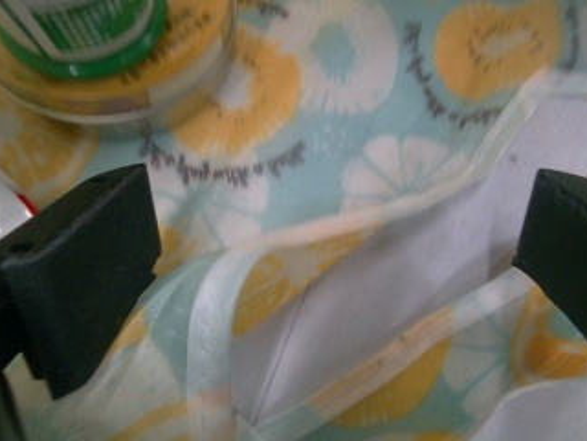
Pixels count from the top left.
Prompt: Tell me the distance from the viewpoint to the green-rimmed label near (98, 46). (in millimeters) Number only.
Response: 92

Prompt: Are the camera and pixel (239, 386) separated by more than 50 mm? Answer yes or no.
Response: yes

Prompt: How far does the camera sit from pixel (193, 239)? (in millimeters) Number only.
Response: 111

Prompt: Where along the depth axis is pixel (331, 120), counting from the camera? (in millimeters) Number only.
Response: 125

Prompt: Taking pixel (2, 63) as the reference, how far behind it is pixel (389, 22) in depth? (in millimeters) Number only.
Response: 36

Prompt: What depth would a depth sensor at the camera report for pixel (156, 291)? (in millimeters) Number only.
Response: 83

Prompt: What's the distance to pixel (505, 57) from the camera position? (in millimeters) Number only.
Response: 132

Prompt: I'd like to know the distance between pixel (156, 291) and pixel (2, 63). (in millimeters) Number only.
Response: 69

